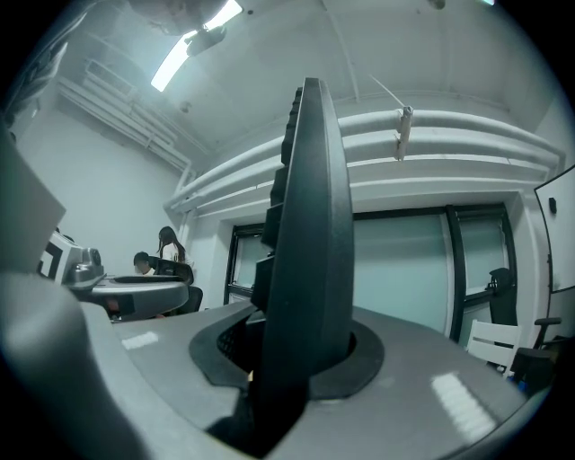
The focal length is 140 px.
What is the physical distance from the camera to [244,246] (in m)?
1.83

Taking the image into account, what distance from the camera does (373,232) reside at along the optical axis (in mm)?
1149

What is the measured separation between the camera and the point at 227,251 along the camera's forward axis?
5.775 ft

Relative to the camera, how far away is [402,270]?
0.95 m

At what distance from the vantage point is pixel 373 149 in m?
0.72

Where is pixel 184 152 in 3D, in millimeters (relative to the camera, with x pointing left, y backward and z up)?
(1759, -1774, 1337)

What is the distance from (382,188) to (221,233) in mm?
1839

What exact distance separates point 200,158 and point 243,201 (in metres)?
1.51

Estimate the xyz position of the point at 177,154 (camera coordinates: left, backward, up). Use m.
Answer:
(1.690, -1.557, 1.174)

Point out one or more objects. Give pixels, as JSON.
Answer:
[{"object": "keyboard", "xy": [306, 242]}]

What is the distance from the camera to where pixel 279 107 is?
1439mm

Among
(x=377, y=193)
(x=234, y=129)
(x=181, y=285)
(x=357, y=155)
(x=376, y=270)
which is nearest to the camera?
(x=181, y=285)

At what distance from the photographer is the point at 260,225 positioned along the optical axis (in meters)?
1.71

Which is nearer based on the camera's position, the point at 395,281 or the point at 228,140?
the point at 395,281

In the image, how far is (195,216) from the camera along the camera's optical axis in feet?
6.53

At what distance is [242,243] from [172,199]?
1195mm

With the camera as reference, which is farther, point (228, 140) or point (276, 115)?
point (228, 140)

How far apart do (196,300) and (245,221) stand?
3.449 ft
